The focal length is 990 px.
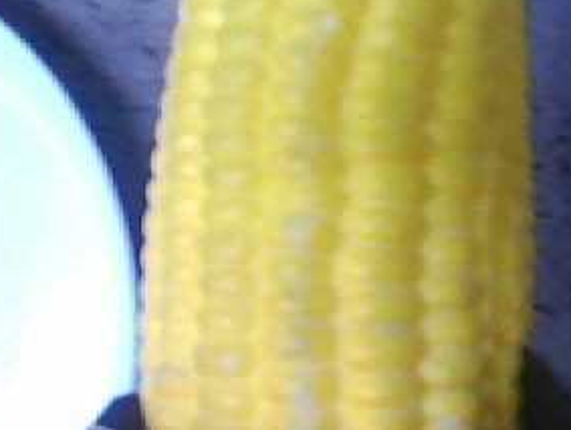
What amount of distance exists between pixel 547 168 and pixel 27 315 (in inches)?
4.87

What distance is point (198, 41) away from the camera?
0.10 metres

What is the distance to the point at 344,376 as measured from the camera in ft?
0.30

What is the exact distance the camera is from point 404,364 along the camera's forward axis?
0.298ft

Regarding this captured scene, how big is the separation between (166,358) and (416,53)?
1.53 inches

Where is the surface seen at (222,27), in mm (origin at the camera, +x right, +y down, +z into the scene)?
(-6, -19, 102)

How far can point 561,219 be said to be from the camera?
216 mm

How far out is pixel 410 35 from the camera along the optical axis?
0.319 ft

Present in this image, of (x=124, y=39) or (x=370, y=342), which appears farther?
(x=124, y=39)

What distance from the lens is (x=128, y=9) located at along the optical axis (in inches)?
9.55

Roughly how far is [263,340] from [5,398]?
158mm

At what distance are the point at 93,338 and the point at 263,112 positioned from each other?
0.461 ft

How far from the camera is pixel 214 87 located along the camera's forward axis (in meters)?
0.10

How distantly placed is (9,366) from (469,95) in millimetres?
165

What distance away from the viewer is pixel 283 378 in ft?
0.30

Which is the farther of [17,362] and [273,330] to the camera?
[17,362]

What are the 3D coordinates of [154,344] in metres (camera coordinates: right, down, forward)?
(-0.013, 0.013, 0.101)

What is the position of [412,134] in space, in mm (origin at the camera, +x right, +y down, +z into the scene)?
(12, -8, 96)

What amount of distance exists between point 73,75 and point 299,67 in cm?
15.8

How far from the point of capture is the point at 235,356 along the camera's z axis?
0.09 m
